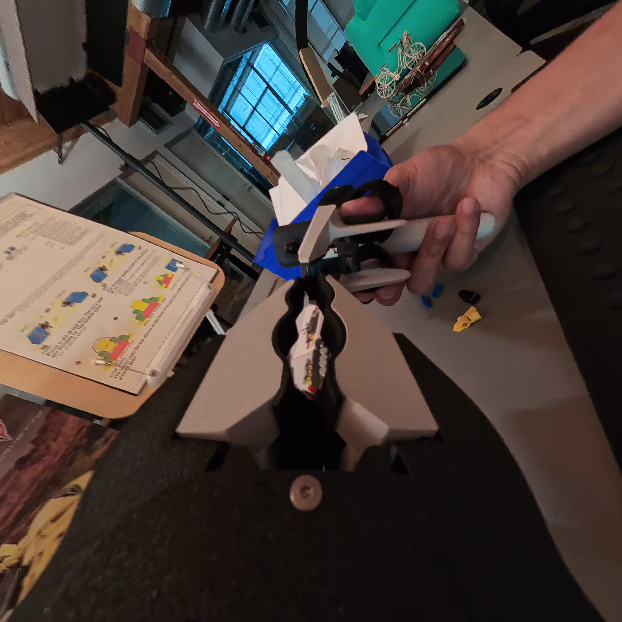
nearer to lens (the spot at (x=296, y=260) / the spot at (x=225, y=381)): spot at (x=225, y=381)
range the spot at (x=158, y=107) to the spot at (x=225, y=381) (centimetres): 668.6
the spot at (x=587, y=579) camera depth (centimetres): 10.6
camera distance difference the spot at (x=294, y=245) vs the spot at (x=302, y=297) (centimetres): 14.8
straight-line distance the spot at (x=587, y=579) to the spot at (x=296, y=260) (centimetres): 27.5
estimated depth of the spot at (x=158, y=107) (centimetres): 482.6
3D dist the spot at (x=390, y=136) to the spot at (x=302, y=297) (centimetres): 74.0
